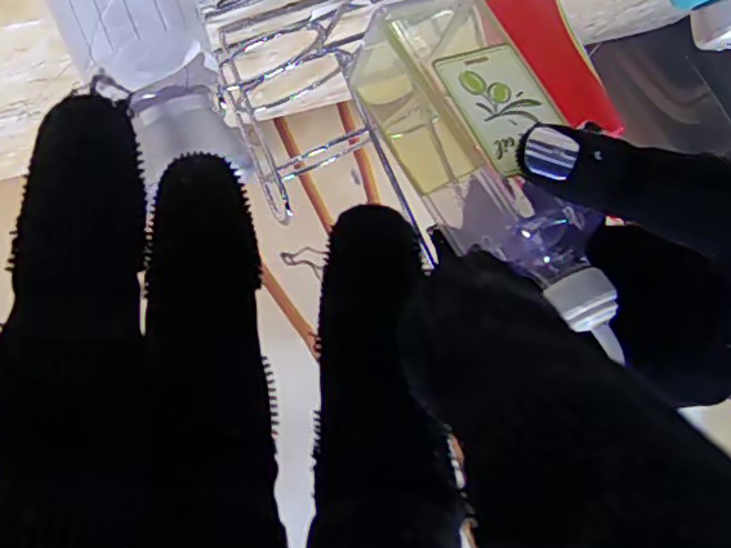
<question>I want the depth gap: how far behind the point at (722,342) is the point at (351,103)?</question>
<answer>Approx. 36.0 centimeters</answer>
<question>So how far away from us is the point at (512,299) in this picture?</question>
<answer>Approx. 8.3 centimeters</answer>
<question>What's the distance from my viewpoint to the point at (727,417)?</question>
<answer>Approx. 73.3 centimeters</answer>
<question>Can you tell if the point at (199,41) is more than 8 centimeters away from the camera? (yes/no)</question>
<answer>Yes</answer>
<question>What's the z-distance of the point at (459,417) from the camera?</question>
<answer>Approx. 7.8 centimeters</answer>
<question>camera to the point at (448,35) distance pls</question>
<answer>Approx. 26.0 centimeters</answer>
